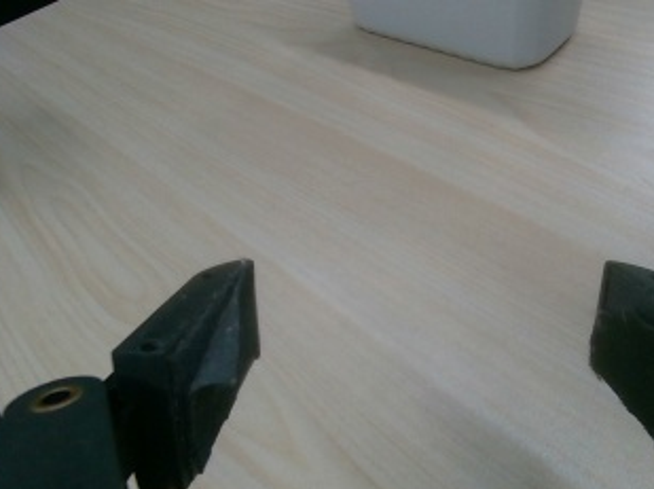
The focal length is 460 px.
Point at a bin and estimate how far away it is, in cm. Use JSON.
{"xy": [468, 28], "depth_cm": 25.6}
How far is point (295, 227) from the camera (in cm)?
21.2
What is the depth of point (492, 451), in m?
0.142
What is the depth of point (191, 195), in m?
0.235
